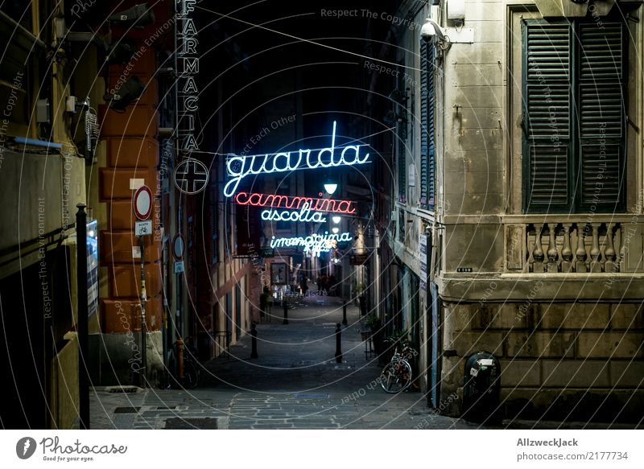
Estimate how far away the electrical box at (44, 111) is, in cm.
1044.5
